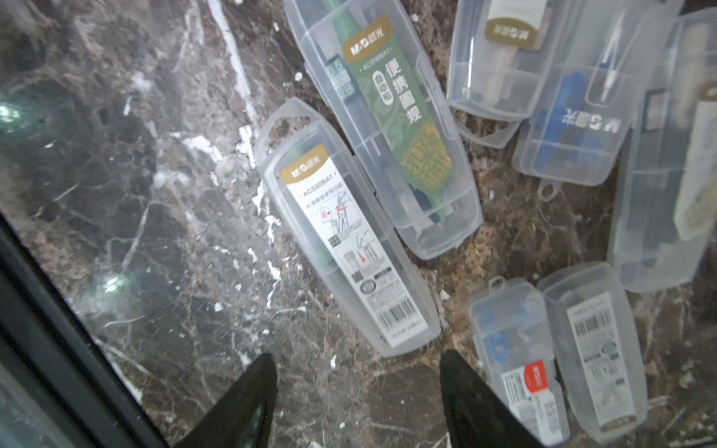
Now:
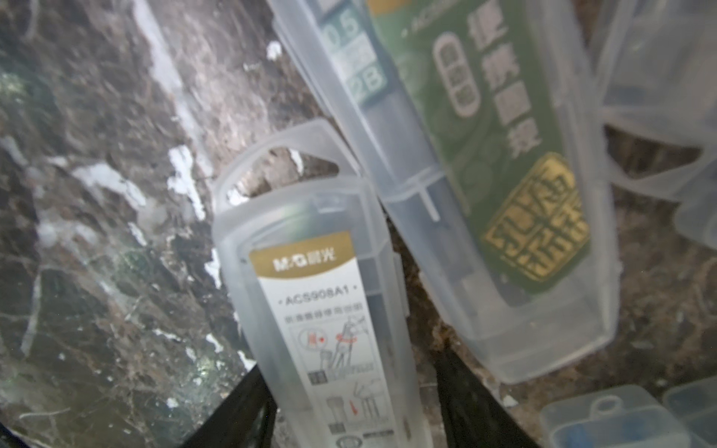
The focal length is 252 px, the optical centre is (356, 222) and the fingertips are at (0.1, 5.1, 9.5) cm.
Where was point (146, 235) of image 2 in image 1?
[219, 179]
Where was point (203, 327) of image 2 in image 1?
[246, 243]
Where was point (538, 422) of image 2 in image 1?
[465, 312]
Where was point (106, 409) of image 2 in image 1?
[170, 315]
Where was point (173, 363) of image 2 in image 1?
[223, 272]
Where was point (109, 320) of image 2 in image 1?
[186, 240]
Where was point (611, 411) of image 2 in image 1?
[501, 289]
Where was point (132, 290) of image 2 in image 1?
[204, 217]
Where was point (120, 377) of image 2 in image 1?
[185, 286]
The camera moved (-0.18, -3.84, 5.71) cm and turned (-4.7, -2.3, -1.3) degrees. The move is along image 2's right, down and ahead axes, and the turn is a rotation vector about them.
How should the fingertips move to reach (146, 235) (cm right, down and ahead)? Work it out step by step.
Match in image 1: (219, 179)
Lens distortion: small
With the camera's turn undone = (219, 179) rotated by (4.7, 2.3, 1.3) degrees = (231, 156)
Disparity in x = 231 - 146 = 85 px
Pixels from centre = 231 - 356 = -125 px
Depth = (focal length * move right - pixels from centre * move ahead) / disparity = (252 * (-0.18) - (-125) * 5.71) / 85 = (-45.36 - (-713.75)) / 85 = 668.39 / 85 = 7.9 cm
Right of the camera = (x - centre x) * depth / focal length = (146 - 356) * 7.9 / 252 = -6.6 cm
Down from the camera = (y - centre y) * depth / focal length = (235 - 222) * 7.9 / 252 = 0.4 cm
Offset = (right, down, depth) - fingertips = (-6.6, 0.4, 7.9) - (0.1, 5.1, 9.5) = (-6.7, -4.7, -1.6) cm
Would closing now pinch that exact spot? no
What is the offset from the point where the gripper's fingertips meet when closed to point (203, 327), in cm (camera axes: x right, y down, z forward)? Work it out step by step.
Match in image 1: (246, 243)
Lens distortion: small
With the camera's turn undone = (246, 243) rotated by (4.7, 2.3, 1.3) degrees = (258, 220)
Disparity in y = 220 - 327 = -107 px
Pixels from centre = 220 - 222 = -2 px
Depth = (focal length * move down - pixels from centre * move ahead) / disparity = (252 * (-3.84) - (-2) * 5.71) / (-107) = (-967.68 - (-11.42)) / (-107) = -956.26 / (-107) = 8.9 cm
Right of the camera: about -5.5 cm
Down from the camera: about 3.5 cm
Offset = (right, down, depth) - fingertips = (-5.5, 3.5, 8.9) - (0.1, 5.1, 9.5) = (-5.6, -1.6, -0.6) cm
Would closing now pinch that exact spot? no
